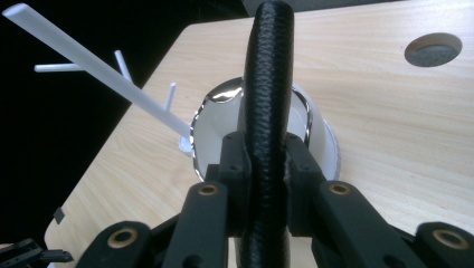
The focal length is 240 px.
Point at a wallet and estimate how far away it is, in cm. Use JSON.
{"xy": [268, 84], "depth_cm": 9.1}
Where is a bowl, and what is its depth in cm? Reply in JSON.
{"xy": [216, 131], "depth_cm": 28.2}
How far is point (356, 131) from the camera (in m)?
0.274
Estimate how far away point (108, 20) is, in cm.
63.7
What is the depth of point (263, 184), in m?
0.086
